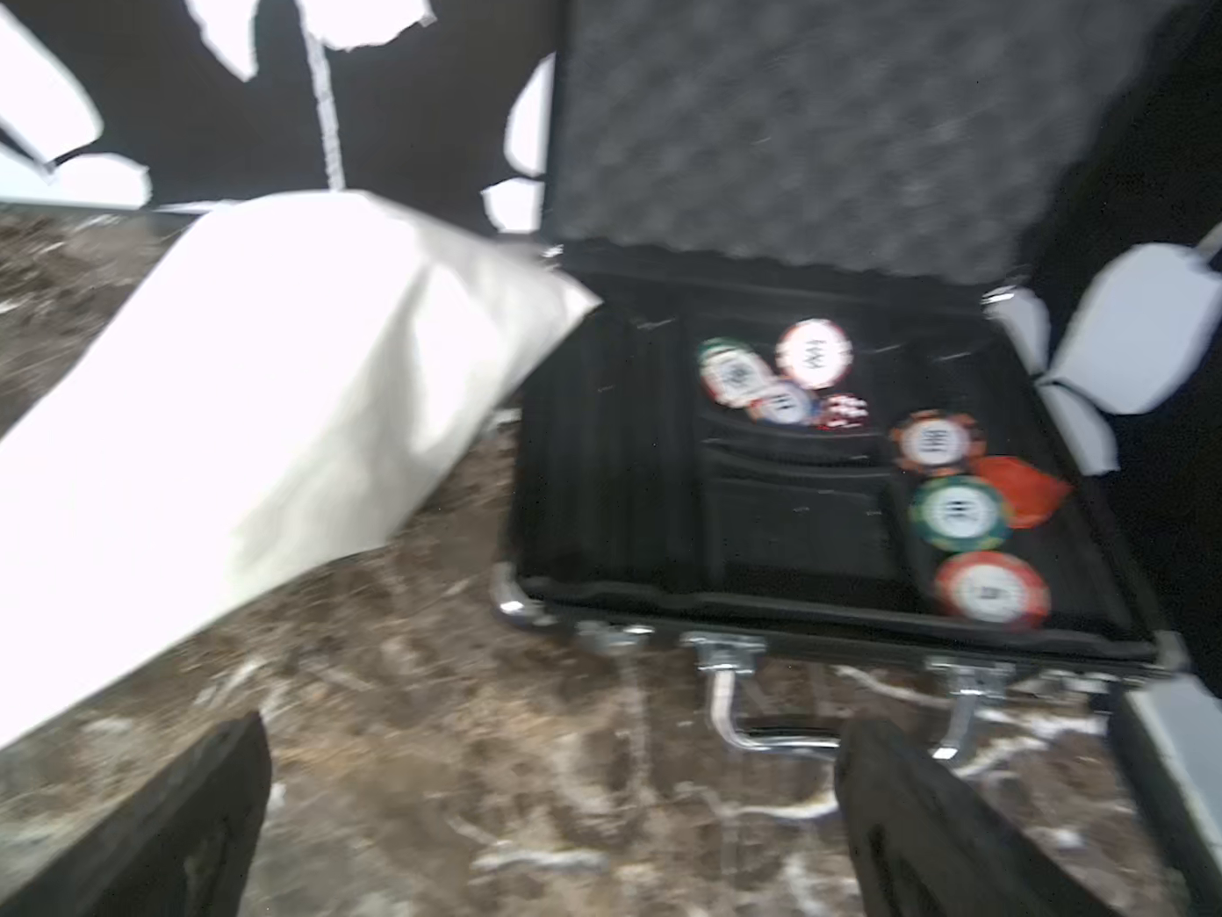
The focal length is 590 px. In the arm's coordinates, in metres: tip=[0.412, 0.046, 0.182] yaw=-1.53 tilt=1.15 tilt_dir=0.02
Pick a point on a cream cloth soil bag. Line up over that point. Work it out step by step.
Cream cloth soil bag: at (298, 373)
Spot straight below the gripper: (523, 848)
Error right in the picture ≈ -0.095 m
Error up in the picture ≈ 0.132 m
Picture right, in the arm's axes = (cos(yaw), sin(yaw)) = (cos(-1.53), sin(-1.53)) = (0.041, -0.999)
Picture up, in the arm's axes = (-sin(yaw), cos(yaw)) = (0.999, 0.041)
Move = error right × picture right + error up × picture up = -0.095 × (0.041, -0.999) + 0.132 × (0.999, 0.041) = (0.128, 0.100) m
Goal = tip + move = (0.412, 0.046) + (0.128, 0.100) = (0.540, 0.146) m
Length of the move = √(0.128² + 0.100²) = 0.162 m
Lined up before the move (within 0.02 m)? 0.162 ≥ 0.02, so no
